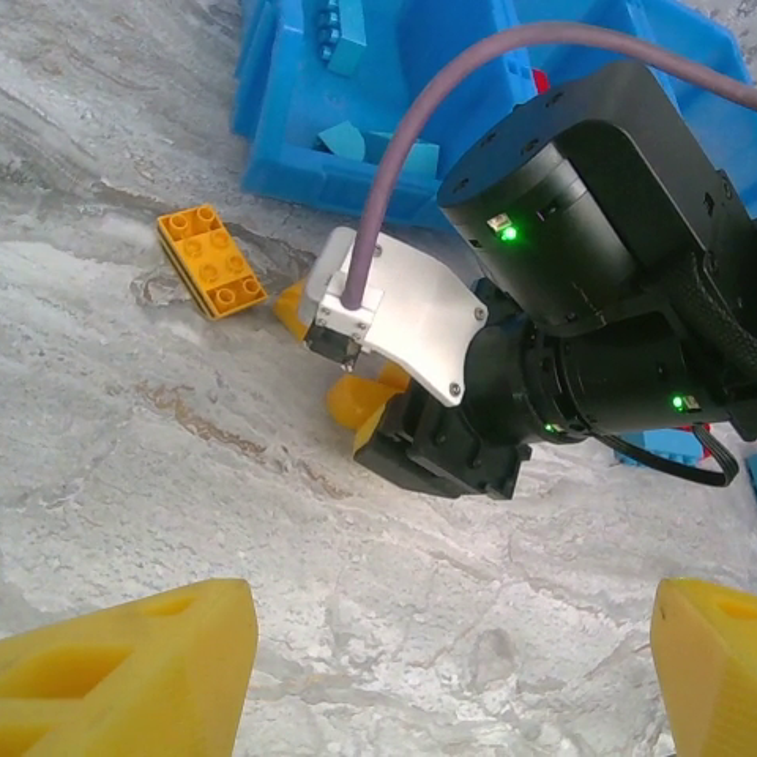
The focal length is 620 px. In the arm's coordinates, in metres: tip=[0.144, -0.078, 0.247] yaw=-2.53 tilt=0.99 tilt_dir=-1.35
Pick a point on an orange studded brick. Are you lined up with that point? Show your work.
Orange studded brick: at (210, 261)
Spot straight below the gripper: (189, 647)
Offset right in the picture ≈ -0.025 m (measured parallel to the ground, though from here the point appears right of the landing spot)
Offset up in the picture ≈ 0.193 m
Picture right, in the arm's axes = (cos(yaw), sin(yaw)) = (cos(-2.53), sin(-2.53)) = (-0.819, -0.574)
Picture up, in the arm's axes = (-sin(yaw), cos(yaw)) = (0.574, -0.819)
Move = offset right × picture right + offset up × picture up = -0.025 × (-0.819, -0.574) + 0.193 × (0.574, -0.819) = (0.131, -0.144) m
New position = tip + move = (0.144, -0.078) + (0.131, -0.144) = (0.275, -0.222) m
Length of the move = √(0.131² + (-0.144)²) = 0.195 m
Lined up (within 0.02 m)? 0.195 ≥ 0.02, so no
